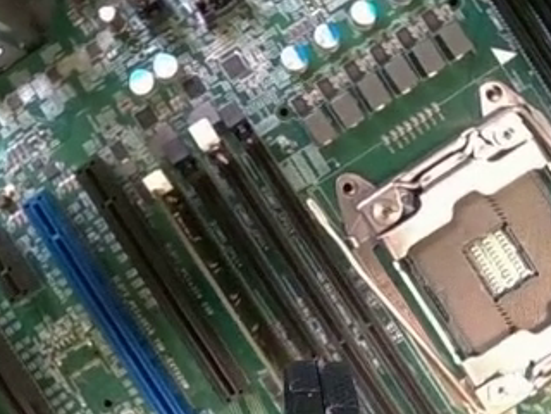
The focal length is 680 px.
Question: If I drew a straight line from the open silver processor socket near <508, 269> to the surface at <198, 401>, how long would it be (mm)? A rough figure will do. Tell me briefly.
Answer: 111 mm

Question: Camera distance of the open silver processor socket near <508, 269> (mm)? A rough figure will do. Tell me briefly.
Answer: 222 mm or so.

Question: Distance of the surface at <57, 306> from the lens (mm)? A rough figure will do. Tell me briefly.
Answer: Close to 226 mm.

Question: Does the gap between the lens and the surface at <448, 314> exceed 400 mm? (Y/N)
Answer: N

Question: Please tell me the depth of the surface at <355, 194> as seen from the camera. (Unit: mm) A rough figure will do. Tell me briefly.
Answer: It's roughly 221 mm from the lens.

